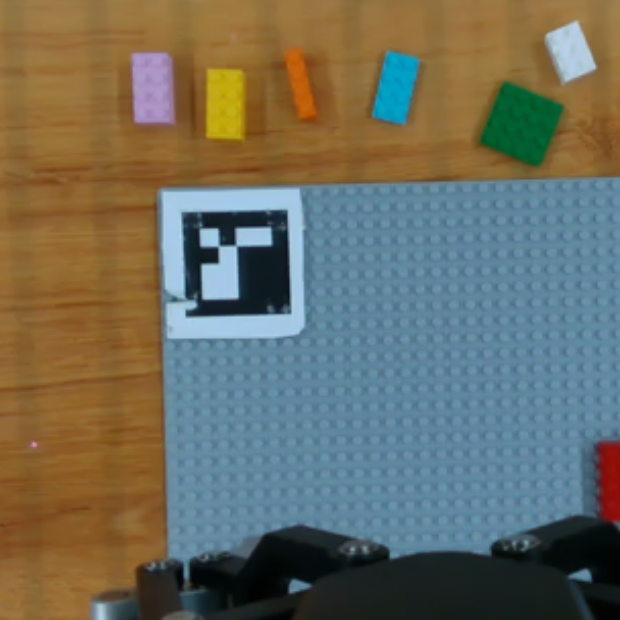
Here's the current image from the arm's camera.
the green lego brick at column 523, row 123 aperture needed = 30 mm
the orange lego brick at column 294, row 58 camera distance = 423 mm
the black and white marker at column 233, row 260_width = 64 mm
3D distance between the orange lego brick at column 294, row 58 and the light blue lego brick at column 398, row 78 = 48 mm
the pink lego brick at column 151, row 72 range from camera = 421 mm
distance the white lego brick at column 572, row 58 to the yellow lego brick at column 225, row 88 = 160 mm
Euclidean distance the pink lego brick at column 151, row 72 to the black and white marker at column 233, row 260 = 92 mm
